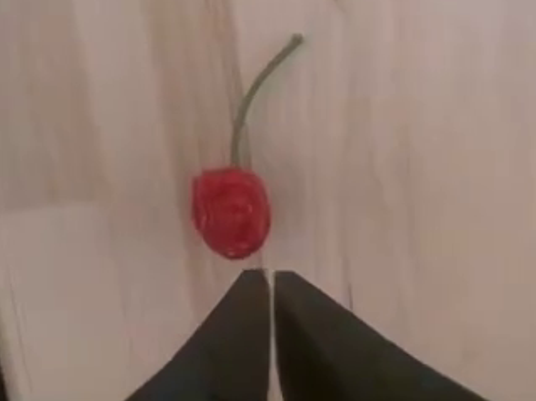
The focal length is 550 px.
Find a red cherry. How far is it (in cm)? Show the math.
Position in the image: (231, 202)
Edges: (231, 168), (231, 259)
Apparent size = 259 - 168 = 91 px
Real size ≈ 2.6 cm
Distance = focal length * real size / apparent size = 550 * 2.6 / 91 = 15.7 cm
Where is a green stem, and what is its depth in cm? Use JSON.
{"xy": [298, 39], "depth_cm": 15.9}
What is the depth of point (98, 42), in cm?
16.3
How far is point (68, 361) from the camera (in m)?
0.18
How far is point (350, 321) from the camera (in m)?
0.08
